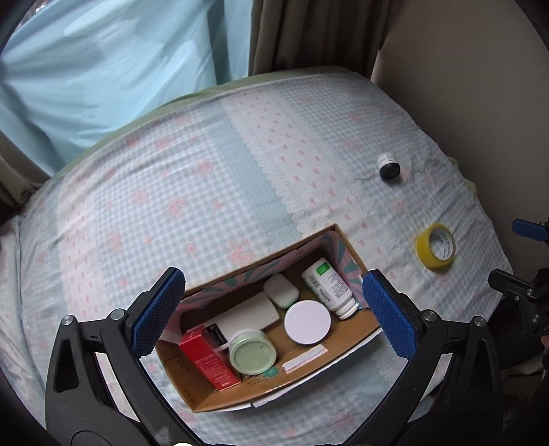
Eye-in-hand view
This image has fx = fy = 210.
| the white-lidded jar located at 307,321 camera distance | 0.273 m |
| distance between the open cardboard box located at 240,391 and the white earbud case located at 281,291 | 0.176 m |
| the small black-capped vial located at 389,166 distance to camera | 0.422 m |
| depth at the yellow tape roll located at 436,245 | 0.377 m |
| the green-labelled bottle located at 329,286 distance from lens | 0.300 m |
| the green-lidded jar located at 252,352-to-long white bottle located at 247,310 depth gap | 0.055 m |
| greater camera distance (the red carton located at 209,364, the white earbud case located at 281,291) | The white earbud case |
